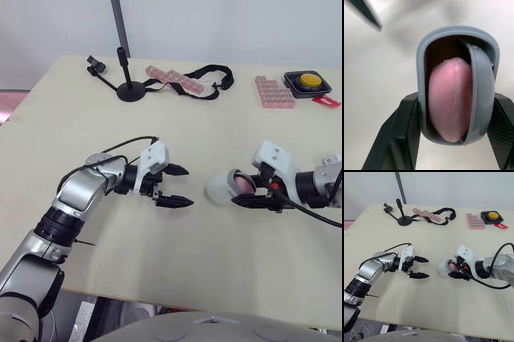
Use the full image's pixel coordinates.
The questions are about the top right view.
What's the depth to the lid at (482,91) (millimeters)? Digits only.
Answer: 57
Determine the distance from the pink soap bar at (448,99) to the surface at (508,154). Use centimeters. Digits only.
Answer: 3.6
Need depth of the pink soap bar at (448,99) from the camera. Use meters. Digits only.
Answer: 0.059
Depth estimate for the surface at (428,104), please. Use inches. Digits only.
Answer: 2.7
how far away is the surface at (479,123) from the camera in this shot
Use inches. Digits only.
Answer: 2.4
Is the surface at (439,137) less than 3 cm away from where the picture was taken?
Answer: No
